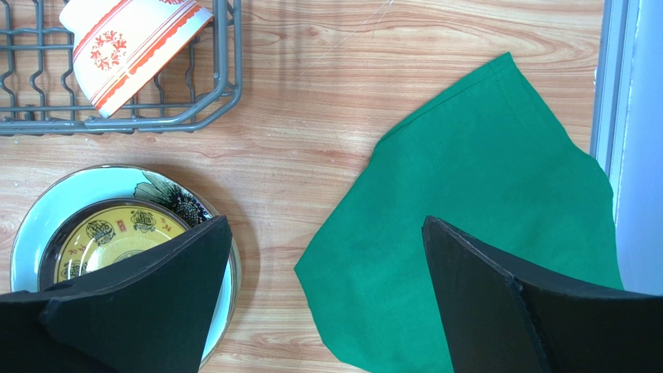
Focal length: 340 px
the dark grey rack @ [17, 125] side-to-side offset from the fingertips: left by 21.1 cm
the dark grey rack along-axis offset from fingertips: 9.2 cm
